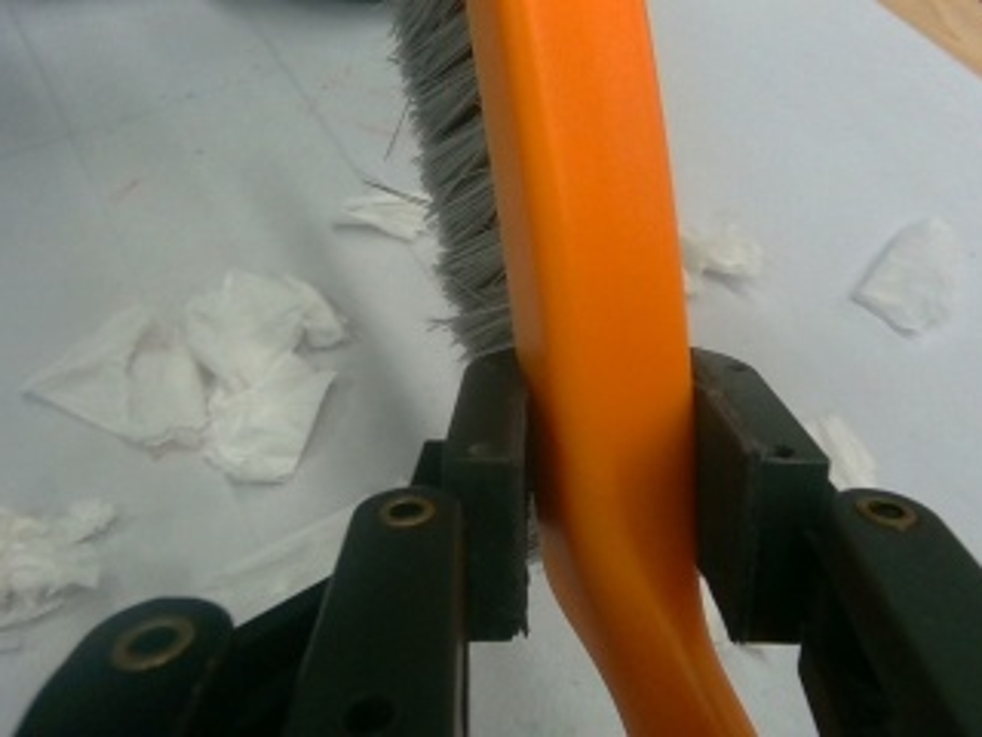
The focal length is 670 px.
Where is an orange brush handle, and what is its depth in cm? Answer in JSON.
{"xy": [563, 53], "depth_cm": 8.0}
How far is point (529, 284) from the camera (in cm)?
8.8
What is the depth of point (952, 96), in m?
0.327
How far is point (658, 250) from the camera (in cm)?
8.6
